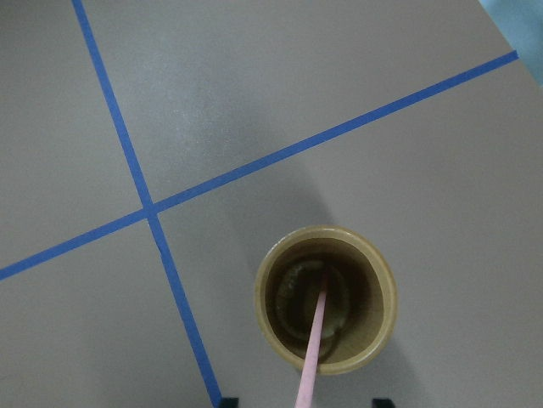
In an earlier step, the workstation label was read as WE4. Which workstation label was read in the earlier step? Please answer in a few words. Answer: WE4
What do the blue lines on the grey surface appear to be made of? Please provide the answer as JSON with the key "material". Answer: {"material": "tape"}
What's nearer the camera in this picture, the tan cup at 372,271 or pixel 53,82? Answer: the tan cup at 372,271
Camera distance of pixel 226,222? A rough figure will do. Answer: ~364 millimeters
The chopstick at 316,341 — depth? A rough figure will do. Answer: ~227 millimeters
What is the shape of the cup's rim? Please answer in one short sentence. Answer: The rim of the cup is round.
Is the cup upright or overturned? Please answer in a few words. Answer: Upright
